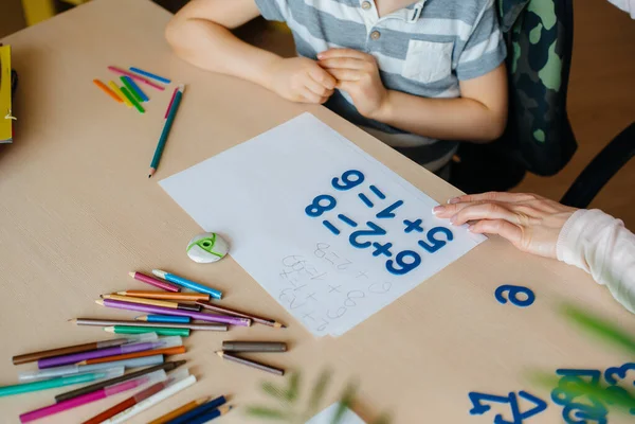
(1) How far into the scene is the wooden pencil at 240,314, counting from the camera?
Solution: 42 in
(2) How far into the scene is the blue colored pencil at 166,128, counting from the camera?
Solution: 52 in
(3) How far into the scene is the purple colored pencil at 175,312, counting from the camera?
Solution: 42 in
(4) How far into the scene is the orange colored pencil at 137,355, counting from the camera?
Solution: 40 in
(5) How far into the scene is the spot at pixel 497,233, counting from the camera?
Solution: 45 in
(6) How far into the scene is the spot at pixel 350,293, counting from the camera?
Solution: 43 in
